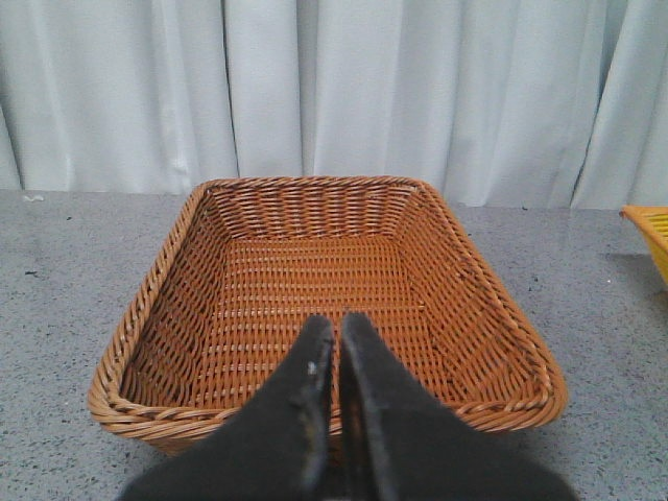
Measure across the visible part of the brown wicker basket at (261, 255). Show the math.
Actual span ≈ 24.1 cm
Opposite edges: (120, 322), (508, 295)
Span in the image = √((508 − 120)² + (322 − 295)²) = 389 px
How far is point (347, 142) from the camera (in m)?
0.637
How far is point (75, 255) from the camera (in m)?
0.509
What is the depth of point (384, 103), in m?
0.609
